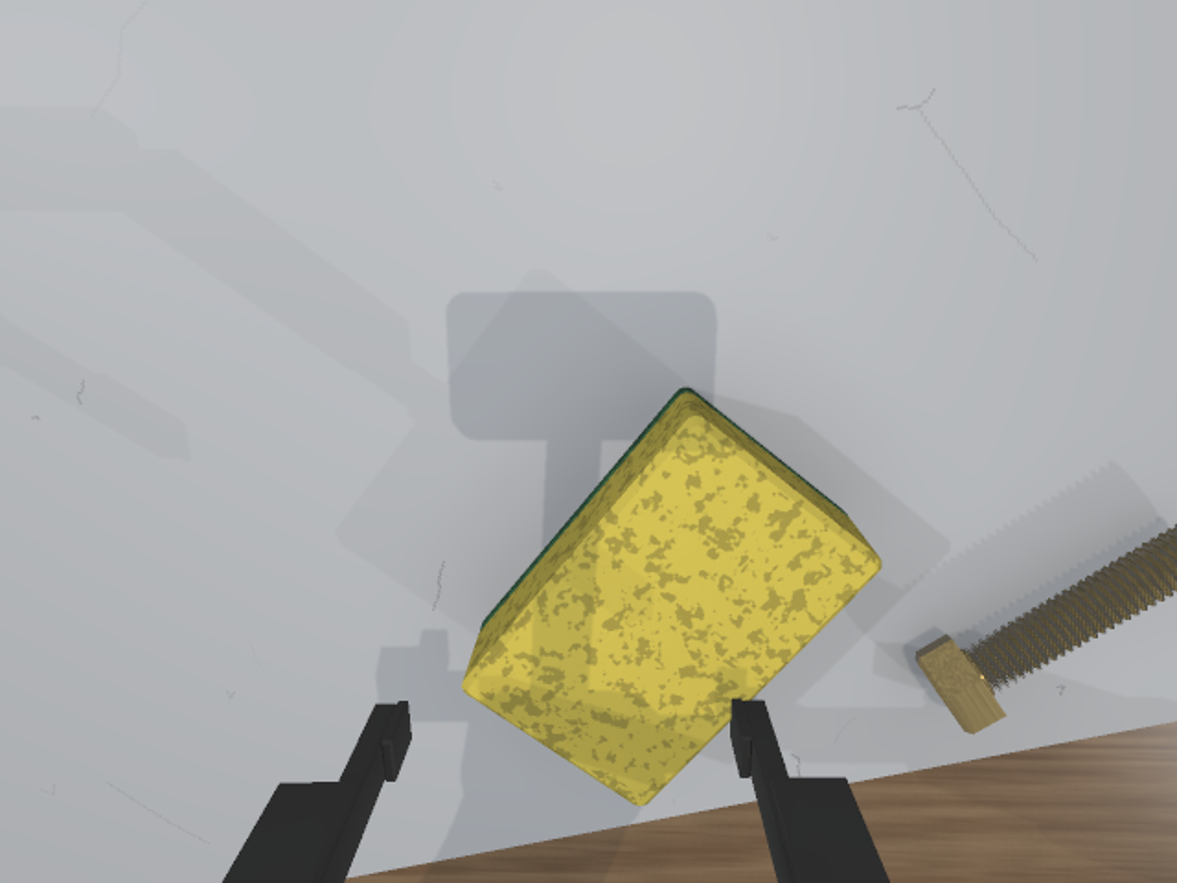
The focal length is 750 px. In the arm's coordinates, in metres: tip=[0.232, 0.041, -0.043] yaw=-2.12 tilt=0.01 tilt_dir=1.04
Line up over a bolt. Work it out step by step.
Bolt: pixel (1063, 622)
Going straight down, the gripper lands at: (575, 668)
Error right in the image ≈ 0.140 m
Error up in the image ≈ 0.003 m
Image right, in the arm's axes = (cos(yaw), sin(yaw)) = (cos(-2.12), sin(-2.12)) = (-0.522, -0.853)
Image up, in the arm's axes = (-sin(yaw), cos(yaw)) = (0.853, -0.522)
Move = error right · image right + error up · image up = 0.140 · (-0.522, -0.853) + 0.003 · (0.853, -0.522) = (-0.071, -0.121) m
Goal = tip + move = (0.232, 0.041) + (-0.071, -0.121) = (0.161, -0.080) m
Length of the move = √((-0.071)² + (-0.121)²) = 0.140 m
Already lined up (within 0.02 m)? 0.140 ≥ 0.02, so no
